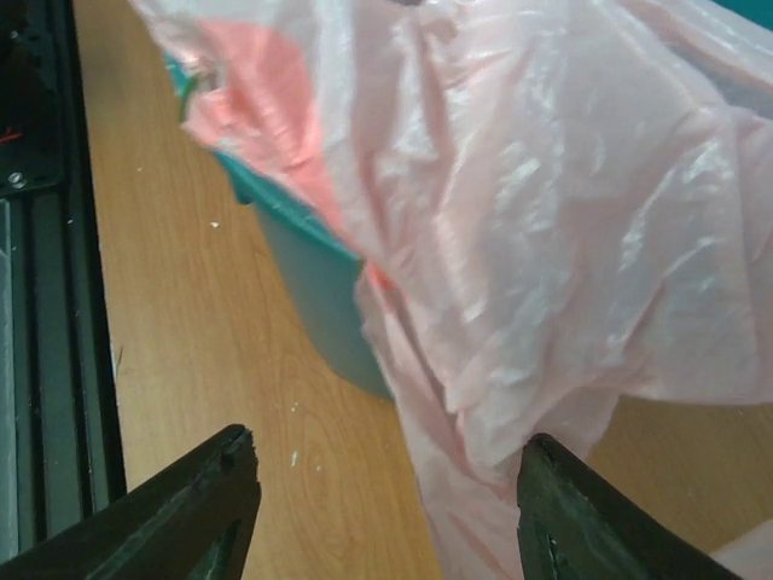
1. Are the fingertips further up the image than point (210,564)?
Yes.
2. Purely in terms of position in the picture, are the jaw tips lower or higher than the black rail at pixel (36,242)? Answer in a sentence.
In the picture, the jaw tips appear lower than the black rail at pixel (36,242).
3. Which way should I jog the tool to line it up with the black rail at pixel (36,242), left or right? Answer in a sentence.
I'd say left.
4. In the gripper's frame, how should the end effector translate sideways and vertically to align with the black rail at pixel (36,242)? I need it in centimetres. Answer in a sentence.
Shift 30.1 cm left and 7.6 cm down.
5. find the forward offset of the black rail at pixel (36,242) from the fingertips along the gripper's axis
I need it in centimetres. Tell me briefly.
Roughly 29.4 cm.
